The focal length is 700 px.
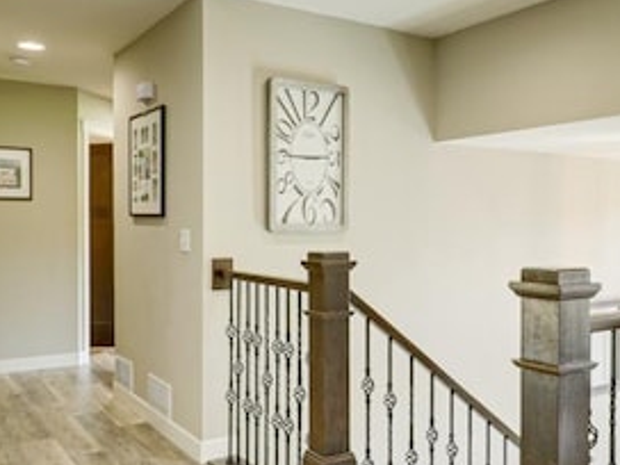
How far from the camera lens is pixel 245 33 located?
150 inches

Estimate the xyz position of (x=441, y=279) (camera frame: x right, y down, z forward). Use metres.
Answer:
(0.88, 0.31, 4.63)

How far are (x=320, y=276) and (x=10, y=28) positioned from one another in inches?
114

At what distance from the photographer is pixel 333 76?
4160 mm

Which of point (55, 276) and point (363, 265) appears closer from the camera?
point (363, 265)

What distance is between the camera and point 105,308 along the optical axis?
7.38 m

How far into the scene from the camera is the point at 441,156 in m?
4.64

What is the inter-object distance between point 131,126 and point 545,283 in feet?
11.8

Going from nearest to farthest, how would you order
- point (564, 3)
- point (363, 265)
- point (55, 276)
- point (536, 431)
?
point (536, 431)
point (564, 3)
point (363, 265)
point (55, 276)

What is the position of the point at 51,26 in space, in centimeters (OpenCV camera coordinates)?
(-158, -128, 437)

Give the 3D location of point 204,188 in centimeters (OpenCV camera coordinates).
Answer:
(-55, -24, 371)

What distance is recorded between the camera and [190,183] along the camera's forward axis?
385 centimetres

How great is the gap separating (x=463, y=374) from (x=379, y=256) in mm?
1079

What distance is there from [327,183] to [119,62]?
192 cm

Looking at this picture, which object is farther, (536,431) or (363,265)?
(363,265)

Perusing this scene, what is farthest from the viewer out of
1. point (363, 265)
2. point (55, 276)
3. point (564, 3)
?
point (55, 276)

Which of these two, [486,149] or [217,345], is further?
[486,149]

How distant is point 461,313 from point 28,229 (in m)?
3.66

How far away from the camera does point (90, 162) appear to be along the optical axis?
6985 millimetres

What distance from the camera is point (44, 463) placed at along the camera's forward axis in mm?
3701

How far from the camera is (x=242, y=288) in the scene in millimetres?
3710

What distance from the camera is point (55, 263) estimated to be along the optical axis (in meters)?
6.13

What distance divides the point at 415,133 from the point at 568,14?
4.16ft
